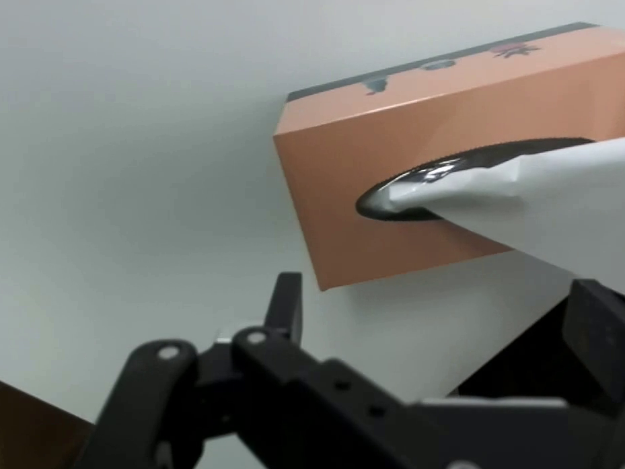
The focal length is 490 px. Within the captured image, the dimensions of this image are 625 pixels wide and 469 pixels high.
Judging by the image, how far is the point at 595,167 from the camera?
220 millimetres

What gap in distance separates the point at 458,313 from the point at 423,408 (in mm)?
442

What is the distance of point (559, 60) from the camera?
0.282 meters

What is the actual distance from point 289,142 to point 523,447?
23.9cm

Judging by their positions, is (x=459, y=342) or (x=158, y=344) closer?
(x=158, y=344)

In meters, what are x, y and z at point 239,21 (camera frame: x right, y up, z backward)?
(-0.055, 0.164, -0.384)

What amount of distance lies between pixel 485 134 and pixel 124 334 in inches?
16.34

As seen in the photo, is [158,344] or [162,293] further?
[162,293]

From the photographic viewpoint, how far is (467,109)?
0.936 ft

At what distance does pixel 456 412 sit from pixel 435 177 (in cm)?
21.3

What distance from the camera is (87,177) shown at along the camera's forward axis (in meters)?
0.446

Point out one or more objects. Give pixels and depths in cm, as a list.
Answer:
- tissue (604, 202): 23.2 cm
- box (336, 209): 31.6 cm

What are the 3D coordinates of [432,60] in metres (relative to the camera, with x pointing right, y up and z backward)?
(0.094, 0.136, -0.381)

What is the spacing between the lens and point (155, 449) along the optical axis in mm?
83

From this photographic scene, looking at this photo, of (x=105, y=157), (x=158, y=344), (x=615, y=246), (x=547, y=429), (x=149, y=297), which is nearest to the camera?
(x=547, y=429)

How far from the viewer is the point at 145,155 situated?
43.5 cm

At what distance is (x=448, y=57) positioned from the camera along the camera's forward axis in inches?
14.82

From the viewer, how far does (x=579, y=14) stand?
375 millimetres
